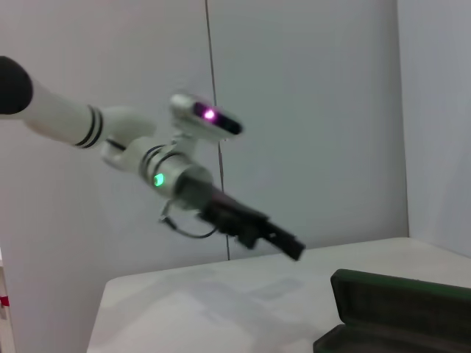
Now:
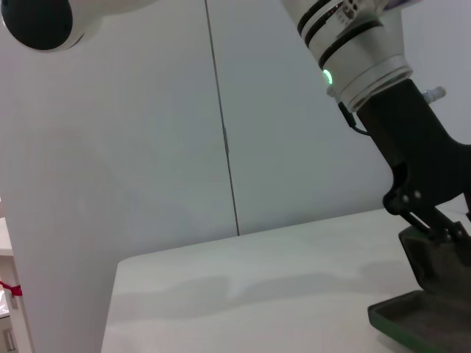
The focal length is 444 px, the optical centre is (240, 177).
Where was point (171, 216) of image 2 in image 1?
[162, 237]
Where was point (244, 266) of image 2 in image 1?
[230, 294]
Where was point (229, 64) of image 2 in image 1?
[230, 91]
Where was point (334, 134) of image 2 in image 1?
[329, 165]
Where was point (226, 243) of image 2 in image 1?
[215, 268]
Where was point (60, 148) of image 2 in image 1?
[57, 164]
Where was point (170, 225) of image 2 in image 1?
[160, 246]
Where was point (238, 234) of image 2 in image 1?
[228, 258]
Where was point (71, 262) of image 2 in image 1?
[59, 278]
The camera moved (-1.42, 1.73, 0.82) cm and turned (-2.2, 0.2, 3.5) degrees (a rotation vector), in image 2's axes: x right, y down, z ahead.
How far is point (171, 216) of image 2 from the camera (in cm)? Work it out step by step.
In image 1: (162, 237)
Lens distortion: small
With the camera's turn undone = (162, 237) rotated by (2.2, -0.2, -3.5) degrees = (164, 224)
Parallax in y = 224 - 216 = 8 px, too small to triangulate
Depth by eye ≈ 81.6 cm
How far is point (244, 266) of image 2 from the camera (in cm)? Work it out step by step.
In image 1: (230, 294)
Lens distortion: small
With the camera's turn undone = (230, 294) rotated by (2.2, -0.2, -3.5) degrees = (235, 276)
Parallax in y = 276 - 266 = 10 px
Pixels from centre = 276 - 177 = 99 px
Depth = (focal length · move down - pixels from centre · move ahead) / parallax = (444 · 1.73 - 99 · 0.82) / 10 = (768.12 - 81.18) / 10 = 686.94 / 10 = 68.7 cm
